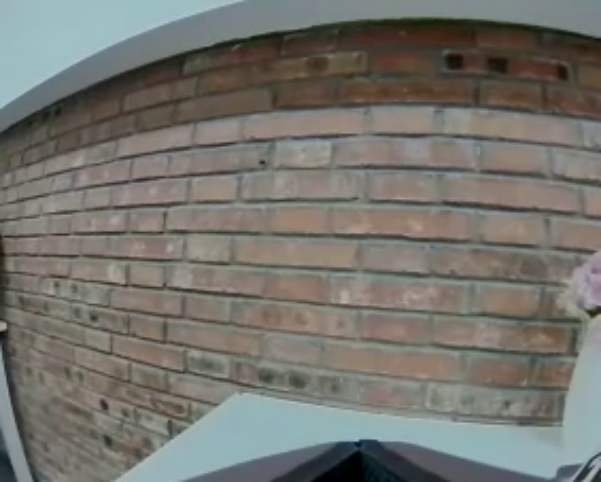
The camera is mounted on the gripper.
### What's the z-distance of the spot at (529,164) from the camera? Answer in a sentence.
The spot at (529,164) sits 17.1in from the camera.

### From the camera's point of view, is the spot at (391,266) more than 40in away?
no

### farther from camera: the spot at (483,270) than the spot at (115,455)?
no

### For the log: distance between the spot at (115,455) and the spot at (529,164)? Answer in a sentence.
The 3D distance between the spot at (115,455) and the spot at (529,164) comes to 45.7in.

